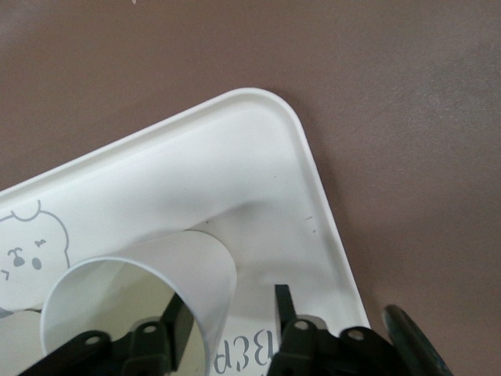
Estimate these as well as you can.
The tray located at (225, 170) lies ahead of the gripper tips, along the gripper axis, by 3.5 centimetres.
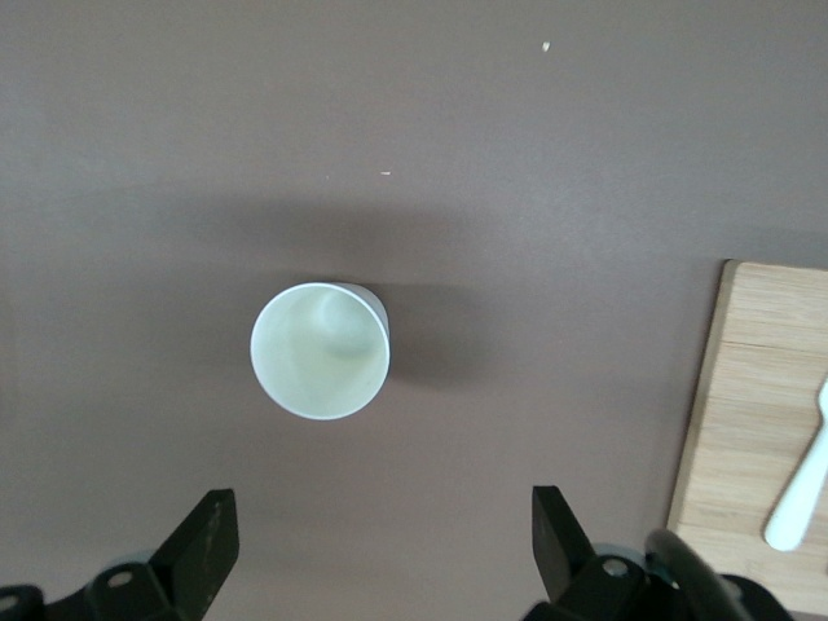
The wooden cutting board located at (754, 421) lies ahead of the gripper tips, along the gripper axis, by 15.9 centimetres.
